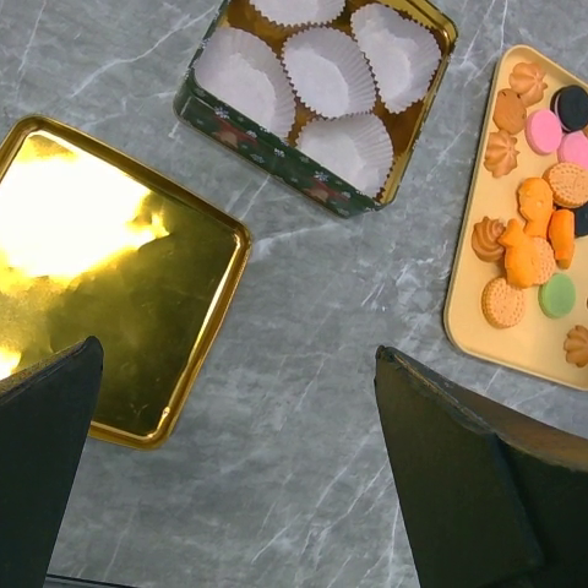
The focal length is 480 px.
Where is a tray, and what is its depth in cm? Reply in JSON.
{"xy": [70, 244], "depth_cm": 32.0}
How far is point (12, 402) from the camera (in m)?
0.096
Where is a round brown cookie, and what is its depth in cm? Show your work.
Pixel: (504, 303)
Edge pixels: (503, 277), (503, 327)
Span in the image = 327 - 277 = 50 px
True span ≈ 4.7 cm
Depth = focal length · true span / span in the image = 480 · 4.7 / 50 = 45.1 cm
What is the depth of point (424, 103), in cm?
38.0
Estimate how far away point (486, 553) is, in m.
0.077
